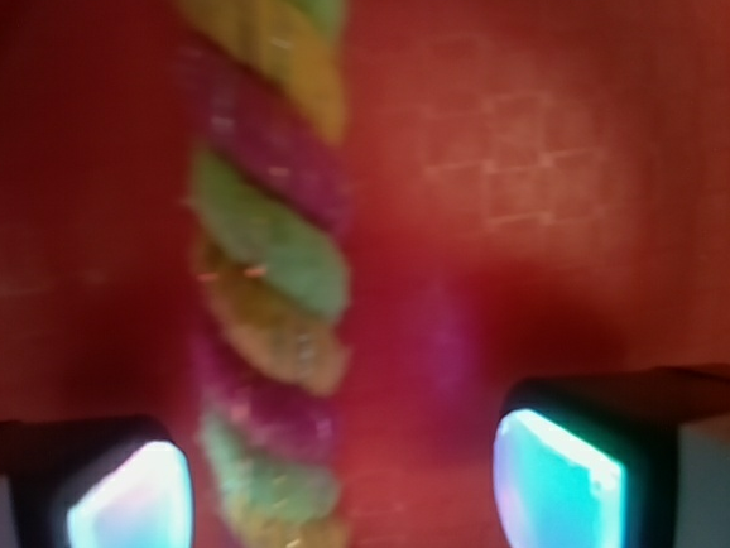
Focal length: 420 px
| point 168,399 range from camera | 7.4 centimeters |
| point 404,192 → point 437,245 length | 1.1 centimeters |
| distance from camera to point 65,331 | 6.9 centimeters |
